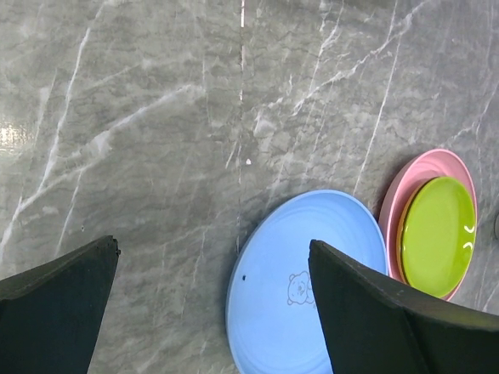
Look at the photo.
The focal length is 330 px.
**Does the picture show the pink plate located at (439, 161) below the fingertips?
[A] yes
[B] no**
B

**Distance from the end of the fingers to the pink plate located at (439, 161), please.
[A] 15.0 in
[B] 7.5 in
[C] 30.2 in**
A

